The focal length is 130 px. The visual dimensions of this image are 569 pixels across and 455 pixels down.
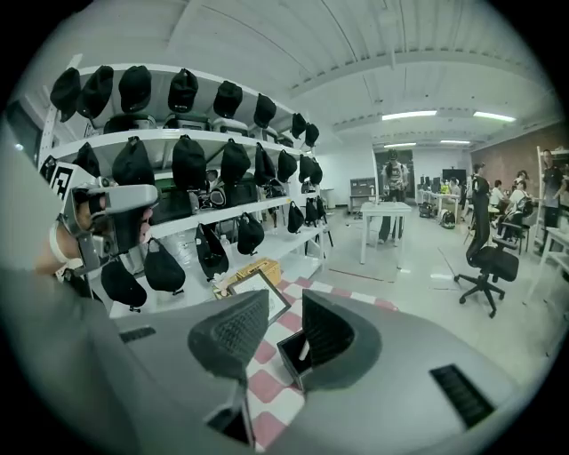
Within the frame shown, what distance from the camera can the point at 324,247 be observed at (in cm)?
236.9

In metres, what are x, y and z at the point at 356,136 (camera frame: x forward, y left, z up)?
(3.602, -2.397, 2.912)

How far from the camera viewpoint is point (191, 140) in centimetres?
42.7

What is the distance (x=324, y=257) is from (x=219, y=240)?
1.764 meters

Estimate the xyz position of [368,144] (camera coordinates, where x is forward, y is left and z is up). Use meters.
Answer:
(3.488, -2.709, 2.587)

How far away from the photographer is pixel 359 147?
12.059ft

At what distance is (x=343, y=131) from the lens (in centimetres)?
330.1

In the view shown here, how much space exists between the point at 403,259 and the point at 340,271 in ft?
3.138

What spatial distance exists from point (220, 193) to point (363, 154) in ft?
15.160

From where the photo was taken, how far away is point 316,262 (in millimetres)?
1624

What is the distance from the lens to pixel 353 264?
169.5 cm

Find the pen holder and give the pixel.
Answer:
[290,356]

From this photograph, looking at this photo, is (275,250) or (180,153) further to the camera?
(275,250)

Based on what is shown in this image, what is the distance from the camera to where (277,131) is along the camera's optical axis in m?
1.439

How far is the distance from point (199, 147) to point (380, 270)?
2.046 metres

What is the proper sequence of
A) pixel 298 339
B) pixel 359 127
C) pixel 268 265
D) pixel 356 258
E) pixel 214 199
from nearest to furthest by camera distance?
pixel 298 339, pixel 268 265, pixel 214 199, pixel 356 258, pixel 359 127

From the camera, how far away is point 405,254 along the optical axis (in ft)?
5.217

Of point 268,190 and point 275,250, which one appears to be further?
point 268,190
